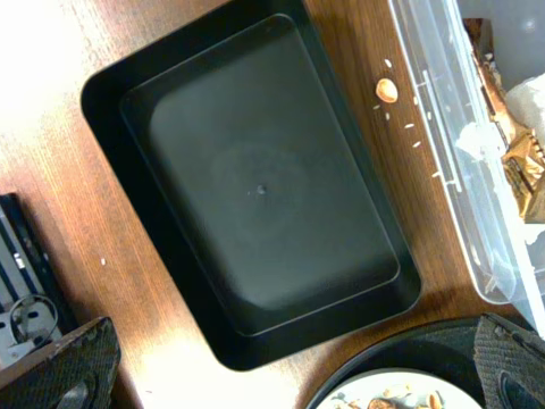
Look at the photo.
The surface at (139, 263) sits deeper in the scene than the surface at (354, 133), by 55 mm.
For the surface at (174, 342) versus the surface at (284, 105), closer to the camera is the surface at (284, 105).
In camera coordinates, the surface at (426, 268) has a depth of 323 mm.
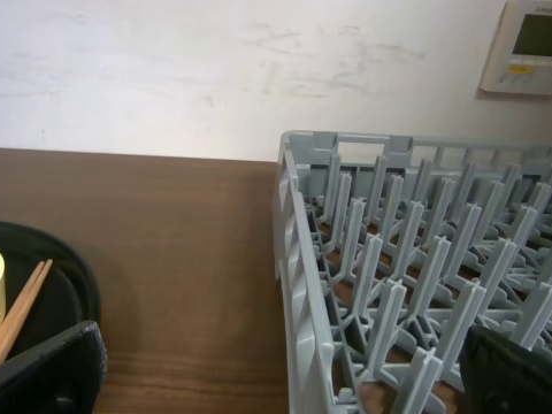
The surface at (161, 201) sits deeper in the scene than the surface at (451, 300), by 164 mm.
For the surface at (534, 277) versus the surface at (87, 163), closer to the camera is the surface at (534, 277).
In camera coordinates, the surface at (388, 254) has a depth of 403 mm.
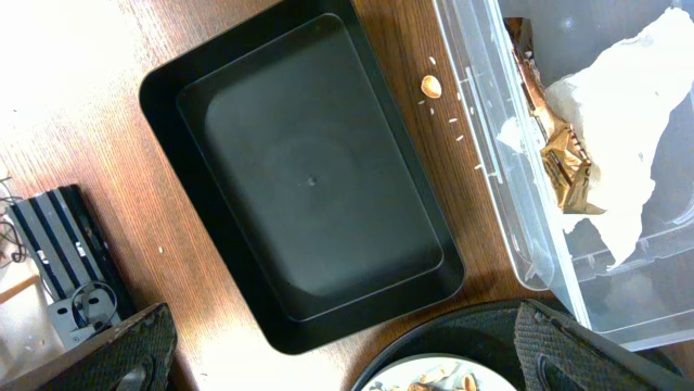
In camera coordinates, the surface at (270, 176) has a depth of 326 mm.
